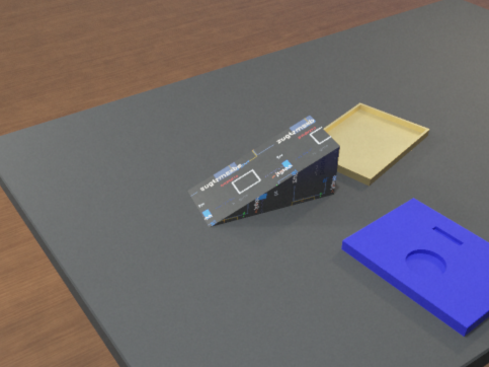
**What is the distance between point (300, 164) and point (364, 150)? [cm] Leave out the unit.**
15.4

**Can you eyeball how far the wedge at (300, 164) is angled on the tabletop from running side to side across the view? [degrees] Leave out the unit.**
24

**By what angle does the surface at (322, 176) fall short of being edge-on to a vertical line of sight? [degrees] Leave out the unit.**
0

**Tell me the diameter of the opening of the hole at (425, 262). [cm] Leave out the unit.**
4.4

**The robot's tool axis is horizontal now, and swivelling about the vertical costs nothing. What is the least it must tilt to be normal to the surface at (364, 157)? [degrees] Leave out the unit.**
90

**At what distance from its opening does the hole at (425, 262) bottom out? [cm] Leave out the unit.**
0.6

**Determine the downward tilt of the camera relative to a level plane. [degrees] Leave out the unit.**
36

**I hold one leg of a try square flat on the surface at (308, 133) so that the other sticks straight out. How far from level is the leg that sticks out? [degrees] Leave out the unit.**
67

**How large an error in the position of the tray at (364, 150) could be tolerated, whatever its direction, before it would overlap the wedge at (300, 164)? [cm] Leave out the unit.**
0.9

